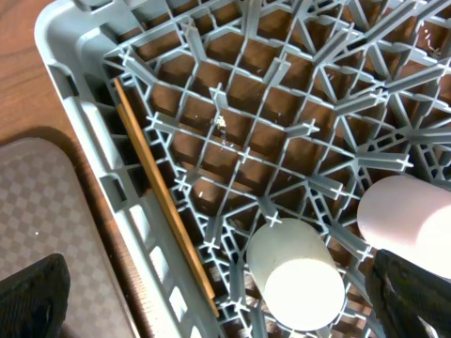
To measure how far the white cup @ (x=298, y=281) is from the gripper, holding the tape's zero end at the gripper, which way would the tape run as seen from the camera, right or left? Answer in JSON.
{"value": "right"}
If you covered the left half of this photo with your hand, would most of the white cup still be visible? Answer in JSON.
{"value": "yes"}
